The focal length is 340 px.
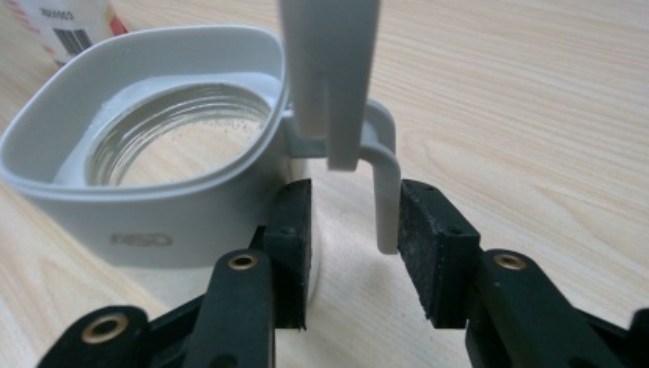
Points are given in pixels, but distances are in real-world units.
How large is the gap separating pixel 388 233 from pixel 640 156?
0.613 feet

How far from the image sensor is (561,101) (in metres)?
0.237

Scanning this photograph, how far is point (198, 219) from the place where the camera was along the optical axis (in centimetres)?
7.0

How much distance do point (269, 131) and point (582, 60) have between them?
29.9 centimetres

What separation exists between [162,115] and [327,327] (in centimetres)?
11.4

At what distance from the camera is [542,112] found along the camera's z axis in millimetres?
231

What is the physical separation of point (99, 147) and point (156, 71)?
0.116 ft

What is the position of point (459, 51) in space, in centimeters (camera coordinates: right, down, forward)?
(11.3, -11.1, 28.4)

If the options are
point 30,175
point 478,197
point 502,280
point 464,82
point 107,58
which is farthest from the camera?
point 464,82

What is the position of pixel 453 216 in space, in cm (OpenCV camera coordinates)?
(3.0, 0.8, 8.1)

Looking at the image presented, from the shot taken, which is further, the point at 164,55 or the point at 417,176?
the point at 417,176

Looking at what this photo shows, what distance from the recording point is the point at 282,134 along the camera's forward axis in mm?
78

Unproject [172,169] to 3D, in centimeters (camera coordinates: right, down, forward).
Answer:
(-10.0, -1.0, 22.3)

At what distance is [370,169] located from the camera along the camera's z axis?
211 mm

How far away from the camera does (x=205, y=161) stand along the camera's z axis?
22.6cm

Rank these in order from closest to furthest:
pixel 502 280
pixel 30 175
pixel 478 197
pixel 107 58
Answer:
1. pixel 502 280
2. pixel 30 175
3. pixel 107 58
4. pixel 478 197

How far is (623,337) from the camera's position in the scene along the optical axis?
0.060 metres

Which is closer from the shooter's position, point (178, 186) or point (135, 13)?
point (178, 186)

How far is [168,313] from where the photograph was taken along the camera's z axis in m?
0.065

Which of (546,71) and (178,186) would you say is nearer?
(178,186)

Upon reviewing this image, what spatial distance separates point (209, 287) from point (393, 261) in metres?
0.124

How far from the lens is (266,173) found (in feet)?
0.256

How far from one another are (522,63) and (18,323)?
361 millimetres
